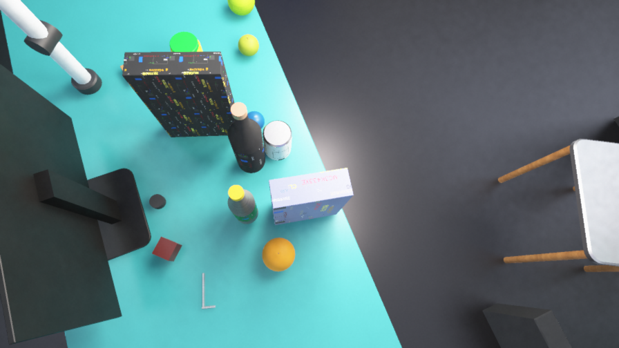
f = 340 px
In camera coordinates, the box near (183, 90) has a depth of seventy-two centimetres.
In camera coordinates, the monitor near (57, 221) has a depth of sixty-four centimetres.
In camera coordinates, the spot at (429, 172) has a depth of one hundred sixty-four centimetres.
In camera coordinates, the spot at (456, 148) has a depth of one hundred sixty-nine centimetres.
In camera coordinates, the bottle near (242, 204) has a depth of seventy-three centimetres.
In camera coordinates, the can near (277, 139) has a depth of eighty-five centimetres.
